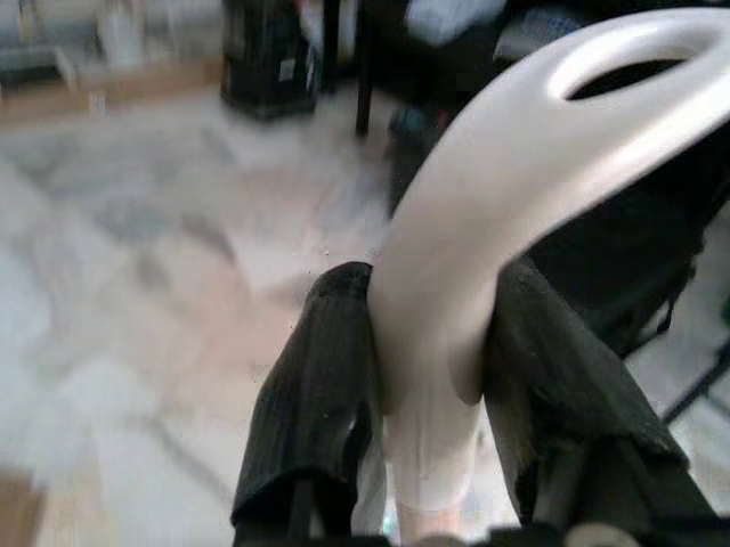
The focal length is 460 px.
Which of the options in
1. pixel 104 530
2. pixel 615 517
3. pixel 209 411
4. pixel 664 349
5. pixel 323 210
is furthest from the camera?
pixel 323 210

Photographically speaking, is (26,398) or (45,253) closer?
(26,398)

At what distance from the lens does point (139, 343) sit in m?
0.857

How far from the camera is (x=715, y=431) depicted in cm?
83.1

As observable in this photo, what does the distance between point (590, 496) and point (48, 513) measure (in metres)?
0.824

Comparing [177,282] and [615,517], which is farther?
[177,282]

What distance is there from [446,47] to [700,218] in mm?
651

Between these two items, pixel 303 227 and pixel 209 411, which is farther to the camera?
pixel 303 227

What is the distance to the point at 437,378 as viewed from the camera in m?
0.074

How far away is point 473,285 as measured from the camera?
63mm

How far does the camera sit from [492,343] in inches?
2.76

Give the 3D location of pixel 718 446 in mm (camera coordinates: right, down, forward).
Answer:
(631, 322, 812)

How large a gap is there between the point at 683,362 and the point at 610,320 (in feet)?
0.974

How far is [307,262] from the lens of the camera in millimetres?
1038

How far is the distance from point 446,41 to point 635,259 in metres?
0.621

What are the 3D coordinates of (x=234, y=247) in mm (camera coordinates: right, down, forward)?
(-302, -44, 1048)

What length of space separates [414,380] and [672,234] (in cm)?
99.6

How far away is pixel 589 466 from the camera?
0.077 m

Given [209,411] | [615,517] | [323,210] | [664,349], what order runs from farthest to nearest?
[323,210] → [664,349] → [209,411] → [615,517]

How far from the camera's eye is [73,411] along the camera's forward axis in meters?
0.776

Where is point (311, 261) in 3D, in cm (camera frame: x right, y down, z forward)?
(-12.2, -1.2, 104.2)

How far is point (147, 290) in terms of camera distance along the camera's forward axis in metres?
0.939

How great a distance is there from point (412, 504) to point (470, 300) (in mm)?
64
